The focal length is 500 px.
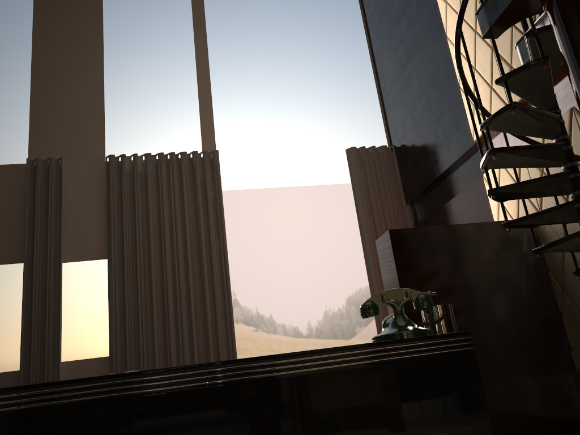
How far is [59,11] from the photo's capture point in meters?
6.56

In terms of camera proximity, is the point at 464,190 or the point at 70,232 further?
the point at 70,232

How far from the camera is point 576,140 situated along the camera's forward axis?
3485 millimetres

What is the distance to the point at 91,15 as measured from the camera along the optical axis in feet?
21.7

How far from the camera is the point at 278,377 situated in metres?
1.08

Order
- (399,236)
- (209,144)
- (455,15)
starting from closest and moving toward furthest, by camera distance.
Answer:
1. (399,236)
2. (455,15)
3. (209,144)

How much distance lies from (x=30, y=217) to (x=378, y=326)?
415 centimetres

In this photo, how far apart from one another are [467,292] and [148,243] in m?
3.56

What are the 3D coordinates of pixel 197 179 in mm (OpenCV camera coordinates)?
(-1102, -458, 6012)

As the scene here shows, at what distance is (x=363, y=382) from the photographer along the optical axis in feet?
3.62

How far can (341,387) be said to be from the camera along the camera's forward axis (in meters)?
1.09

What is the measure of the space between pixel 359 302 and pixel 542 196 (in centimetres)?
394

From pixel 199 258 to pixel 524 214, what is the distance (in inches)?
135

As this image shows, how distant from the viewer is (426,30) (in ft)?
18.1

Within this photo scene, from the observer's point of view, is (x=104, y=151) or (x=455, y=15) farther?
(x=104, y=151)

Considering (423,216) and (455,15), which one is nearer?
(455,15)

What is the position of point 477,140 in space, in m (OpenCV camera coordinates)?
(1.14, -0.46, 3.04)

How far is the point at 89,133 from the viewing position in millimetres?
6096

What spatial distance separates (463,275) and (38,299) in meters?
4.31

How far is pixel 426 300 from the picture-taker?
1264 mm

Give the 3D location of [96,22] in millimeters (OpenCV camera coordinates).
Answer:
(-2540, -2555, 6596)

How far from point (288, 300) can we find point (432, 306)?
17.3ft

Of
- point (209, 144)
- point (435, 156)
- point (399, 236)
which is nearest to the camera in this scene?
point (399, 236)
